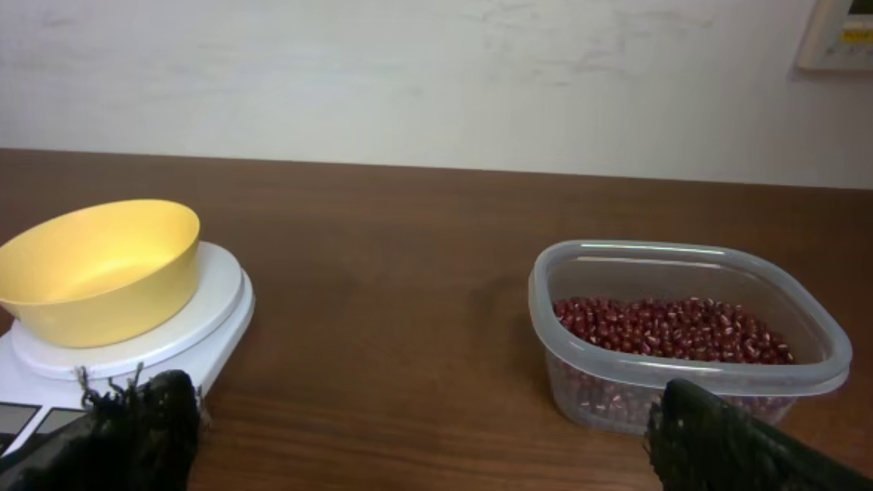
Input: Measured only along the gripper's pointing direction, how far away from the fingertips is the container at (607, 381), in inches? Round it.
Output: 5 in
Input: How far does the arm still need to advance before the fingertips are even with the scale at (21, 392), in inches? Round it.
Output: 5 in
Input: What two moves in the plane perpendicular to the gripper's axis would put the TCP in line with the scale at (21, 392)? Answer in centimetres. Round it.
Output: Left: 24 cm, down: 13 cm
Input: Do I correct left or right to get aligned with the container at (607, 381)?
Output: Right
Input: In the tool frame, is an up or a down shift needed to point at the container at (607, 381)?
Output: Down
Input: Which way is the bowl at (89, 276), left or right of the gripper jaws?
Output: Left
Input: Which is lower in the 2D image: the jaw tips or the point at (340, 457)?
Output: The point at (340, 457)
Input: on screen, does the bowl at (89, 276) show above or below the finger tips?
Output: Above
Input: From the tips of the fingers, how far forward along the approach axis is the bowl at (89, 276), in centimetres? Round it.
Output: 22 cm
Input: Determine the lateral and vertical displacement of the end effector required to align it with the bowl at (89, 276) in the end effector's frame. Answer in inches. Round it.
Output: Left: 10 in, down: 4 in
